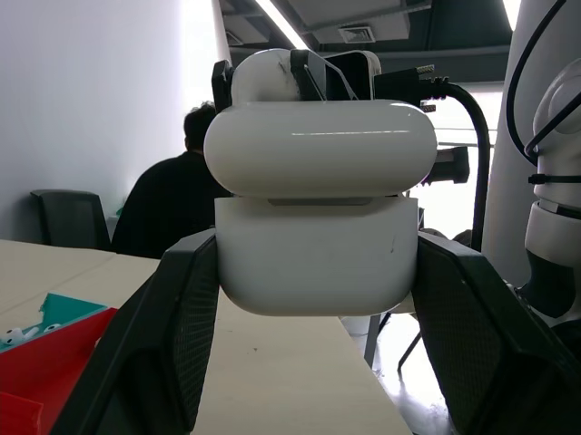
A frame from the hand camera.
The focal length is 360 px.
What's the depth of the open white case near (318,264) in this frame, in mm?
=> Roughly 86 mm.
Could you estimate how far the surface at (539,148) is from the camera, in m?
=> The camera is 0.310 m from the surface at (539,148).
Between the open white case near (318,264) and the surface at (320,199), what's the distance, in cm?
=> ~1.5 cm
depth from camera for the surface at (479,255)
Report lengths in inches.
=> About 3.0 in.
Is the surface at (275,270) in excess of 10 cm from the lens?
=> no
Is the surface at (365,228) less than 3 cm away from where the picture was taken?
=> no
